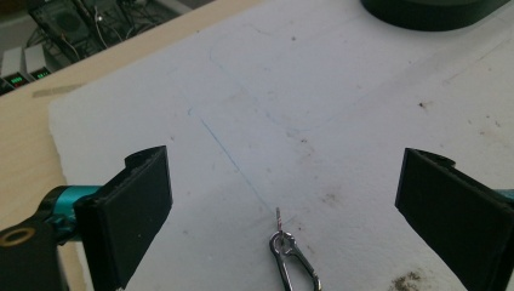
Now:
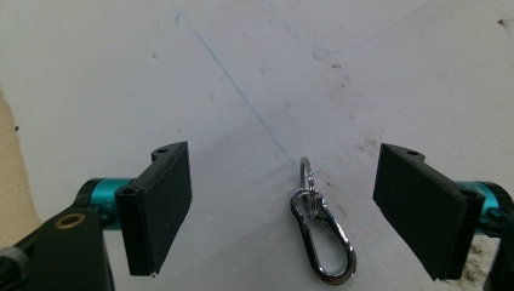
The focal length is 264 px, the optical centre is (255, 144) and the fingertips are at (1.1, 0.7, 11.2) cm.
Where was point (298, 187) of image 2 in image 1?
[275, 231]
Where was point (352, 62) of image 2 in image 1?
[315, 137]
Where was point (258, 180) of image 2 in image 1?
[247, 227]
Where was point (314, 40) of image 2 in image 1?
[287, 123]
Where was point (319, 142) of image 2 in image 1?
[292, 197]
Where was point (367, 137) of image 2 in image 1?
[328, 192]
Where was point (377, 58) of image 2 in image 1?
[334, 134]
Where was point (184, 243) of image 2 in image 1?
[190, 278]
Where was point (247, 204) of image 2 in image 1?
[238, 246]
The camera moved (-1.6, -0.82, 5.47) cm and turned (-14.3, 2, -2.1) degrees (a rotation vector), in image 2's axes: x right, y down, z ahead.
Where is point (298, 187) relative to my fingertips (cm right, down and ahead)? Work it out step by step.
Same point in image 1: (275, 231)
Lens distortion: small
Without the rotation = (275, 231) rotated by (14.3, -2, 2.1) degrees = (263, 163)
Shift in x = 263 - 298 = -35 px
Pixels from centre = 263 - 255 = 8 px
Depth = (focal length × move right - pixels from centre × move ahead) / shift = (264 × (-1.6) - 8 × 5.47) / (-35) = (-422.4 - 43.76) / (-35) = -466.16 / (-35) = 13.3 cm
Right of the camera = (x - centre x) × depth / focal length = (298 - 255) × 13.3 / 264 = 2.2 cm
Down from the camera = (y - centre y) × depth / focal length = (187 - 144) × 13.3 / 264 = 2.2 cm
Offset = (right, down, depth) - fingertips = (2.2, 2.2, 13.3) - (1.1, 0.7, 11.2) = (1.1, 1.5, 2.1) cm
Between the fingers? no
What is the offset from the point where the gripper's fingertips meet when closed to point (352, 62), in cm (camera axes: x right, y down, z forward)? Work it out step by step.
Same point in image 1: (315, 137)
Lens distortion: small
Without the rotation = (315, 137) rotated by (14.3, -2, 2.1) degrees = (309, 72)
Shift in x = 309 - 352 = -43 px
Pixels from centre = 309 - 255 = 54 px
Depth = (focal length × move right - pixels from centre × move ahead) / shift = (264 × (-1.6) - 54 × 5.47) / (-43) = (-422.4 - 295.38) / (-43) = -717.78 / (-43) = 16.7 cm
Right of the camera = (x - centre x) × depth / focal length = (352 - 255) × 16.7 / 264 = 6.1 cm
Down from the camera = (y - centre y) × depth / focal length = (62 - 144) × 16.7 / 264 = -5.2 cm
Offset = (right, down, depth) - fingertips = (6.1, -5.2, 16.7) - (1.1, 0.7, 11.2) = (5.0, -5.9, 5.5) cm
Between the fingers? no
